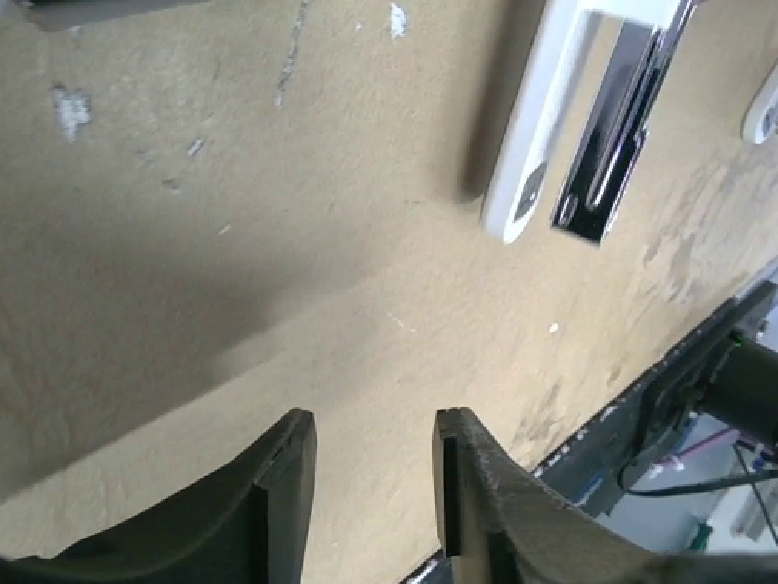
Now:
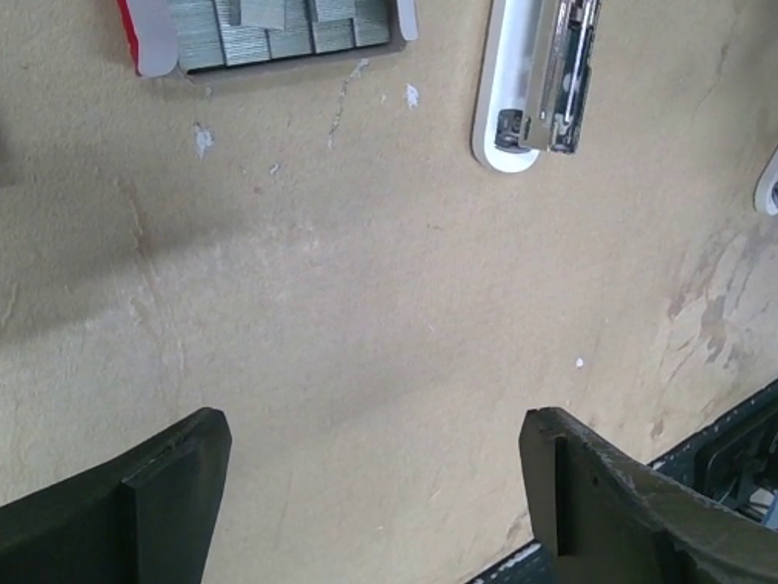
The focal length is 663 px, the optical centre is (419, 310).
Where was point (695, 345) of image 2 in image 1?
[662, 286]
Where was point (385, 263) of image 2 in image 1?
[350, 257]
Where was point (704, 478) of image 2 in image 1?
[651, 414]
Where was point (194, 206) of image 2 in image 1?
[65, 220]
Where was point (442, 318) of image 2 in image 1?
[414, 311]
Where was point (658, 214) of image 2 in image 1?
[654, 154]
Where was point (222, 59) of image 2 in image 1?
out of view
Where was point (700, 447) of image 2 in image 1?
[649, 385]
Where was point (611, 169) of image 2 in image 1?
hidden
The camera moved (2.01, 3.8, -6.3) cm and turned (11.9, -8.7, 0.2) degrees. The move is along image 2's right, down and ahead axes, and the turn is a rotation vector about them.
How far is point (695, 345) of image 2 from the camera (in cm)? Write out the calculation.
Same point in image 1: (662, 286)
Lens distortion: small
Without the rotation = (662, 286) rotated by (-11.9, 8.7, -0.2) degrees = (789, 427)
Parallax in x = 789 - 695 = 94 px
Pixels from centre = 789 - 419 = 370 px
Depth = (focal length * move right - pixels from centre * move ahead) / parallax = (663 * 2.01 - 370 * (-6.3)) / 94 = (1332.63 - (-2331)) / 94 = 3663.63 / 94 = 39.0 cm
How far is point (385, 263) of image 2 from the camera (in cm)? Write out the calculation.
Same point in image 1: (350, 257)
Lens distortion: small
Without the rotation = (350, 257) rotated by (-11.9, 8.7, -0.2) degrees = (451, 396)
Parallax in y = 396 - 263 = 133 px
Pixels from centre = 396 - 310 = 86 px
Depth = (focal length * move down - pixels from centre * move ahead) / parallax = (663 * 3.8 - 86 * (-6.3)) / 133 = (2519.4 - (-541.8)) / 133 = 3061.2 / 133 = 23.0 cm
